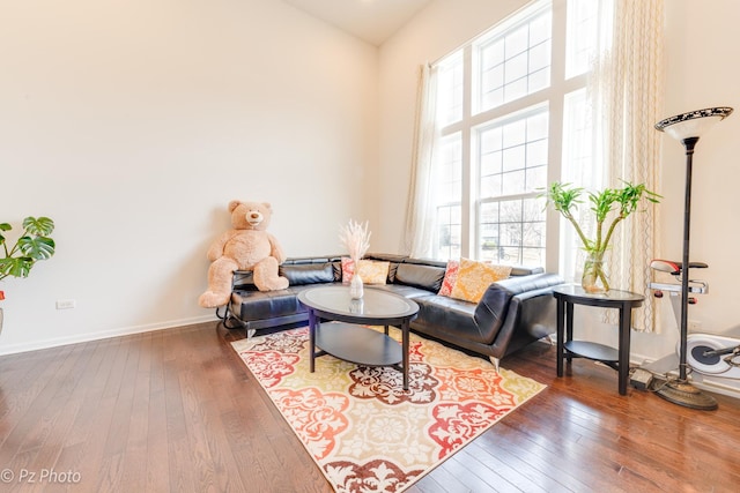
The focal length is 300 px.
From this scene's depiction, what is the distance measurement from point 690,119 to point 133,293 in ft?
16.0

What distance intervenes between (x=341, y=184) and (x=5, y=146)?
3494 mm

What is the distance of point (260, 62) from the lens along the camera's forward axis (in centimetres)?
394

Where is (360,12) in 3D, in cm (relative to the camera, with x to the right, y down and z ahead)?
(-14, -333, 423)

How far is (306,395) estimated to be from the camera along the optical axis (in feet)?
6.64

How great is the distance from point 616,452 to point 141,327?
4.19 m

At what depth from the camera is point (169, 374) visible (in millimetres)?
2324

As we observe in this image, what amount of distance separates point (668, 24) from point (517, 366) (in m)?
2.82

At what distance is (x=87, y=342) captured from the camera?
9.78 feet

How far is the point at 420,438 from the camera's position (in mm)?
1605

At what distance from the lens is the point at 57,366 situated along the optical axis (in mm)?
2465

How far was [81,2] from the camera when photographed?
2957 mm

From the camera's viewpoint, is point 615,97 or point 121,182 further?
point 121,182

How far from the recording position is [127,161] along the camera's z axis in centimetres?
319

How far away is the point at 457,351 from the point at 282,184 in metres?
3.08

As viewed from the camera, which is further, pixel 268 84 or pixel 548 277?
pixel 268 84

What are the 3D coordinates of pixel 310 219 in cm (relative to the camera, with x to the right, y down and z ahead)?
(-88, -40, 442)

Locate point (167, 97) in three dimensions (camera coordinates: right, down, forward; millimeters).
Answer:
(-2304, -1694, 3379)

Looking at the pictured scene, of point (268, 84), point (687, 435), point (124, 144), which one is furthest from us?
point (268, 84)

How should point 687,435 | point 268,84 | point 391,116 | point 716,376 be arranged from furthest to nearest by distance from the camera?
point 391,116
point 268,84
point 716,376
point 687,435

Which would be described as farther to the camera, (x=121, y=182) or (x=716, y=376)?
(x=121, y=182)

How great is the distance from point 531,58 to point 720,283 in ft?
8.57

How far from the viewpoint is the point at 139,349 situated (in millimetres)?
2834
